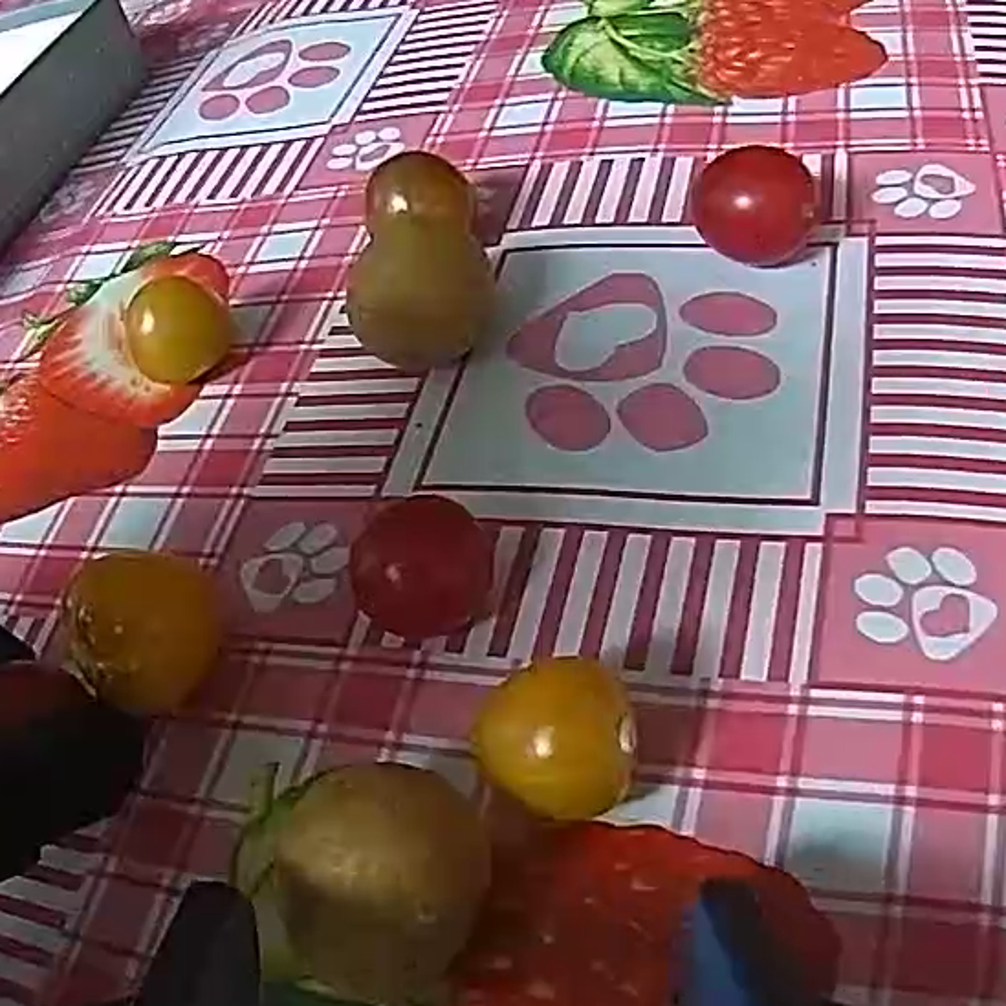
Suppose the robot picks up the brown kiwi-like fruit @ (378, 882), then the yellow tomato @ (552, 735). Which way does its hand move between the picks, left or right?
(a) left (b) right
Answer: (b)
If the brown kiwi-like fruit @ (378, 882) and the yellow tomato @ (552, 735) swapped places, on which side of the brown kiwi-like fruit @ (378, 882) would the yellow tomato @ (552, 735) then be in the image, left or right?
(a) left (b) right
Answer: (a)
